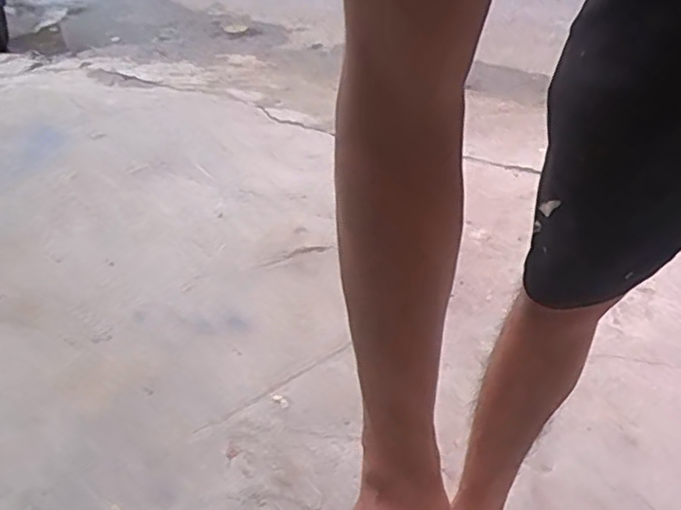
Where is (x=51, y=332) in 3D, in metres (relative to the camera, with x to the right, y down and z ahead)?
(-0.596, 0.164, 1.295)

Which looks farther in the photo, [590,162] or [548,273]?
[548,273]

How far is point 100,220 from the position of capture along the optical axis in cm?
171.8

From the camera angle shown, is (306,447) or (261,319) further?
(261,319)

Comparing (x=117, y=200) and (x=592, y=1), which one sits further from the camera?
(x=117, y=200)

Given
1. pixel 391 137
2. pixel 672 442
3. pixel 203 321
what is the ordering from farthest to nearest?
pixel 203 321 → pixel 672 442 → pixel 391 137

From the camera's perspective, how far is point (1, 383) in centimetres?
117.1

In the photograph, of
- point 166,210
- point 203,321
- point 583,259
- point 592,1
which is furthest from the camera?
point 166,210

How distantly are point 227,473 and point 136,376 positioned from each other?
1.051 ft

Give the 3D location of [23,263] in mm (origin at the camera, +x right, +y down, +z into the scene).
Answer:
(-776, 27, 1560)

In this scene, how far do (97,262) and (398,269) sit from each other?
51.51 inches

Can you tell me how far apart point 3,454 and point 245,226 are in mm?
822

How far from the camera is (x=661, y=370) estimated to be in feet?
3.691

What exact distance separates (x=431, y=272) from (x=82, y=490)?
2.664ft

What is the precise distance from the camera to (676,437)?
984 mm

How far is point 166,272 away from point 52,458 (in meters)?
0.563

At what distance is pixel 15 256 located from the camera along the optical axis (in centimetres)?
160.2

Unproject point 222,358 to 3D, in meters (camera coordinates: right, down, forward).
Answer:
(-0.232, 0.207, 1.220)

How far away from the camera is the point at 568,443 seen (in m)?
0.974

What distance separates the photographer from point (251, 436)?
1.041 meters

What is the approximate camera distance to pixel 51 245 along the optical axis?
63.56 inches

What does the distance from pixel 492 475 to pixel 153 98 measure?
2485 millimetres

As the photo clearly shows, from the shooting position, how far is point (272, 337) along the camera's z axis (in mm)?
1266
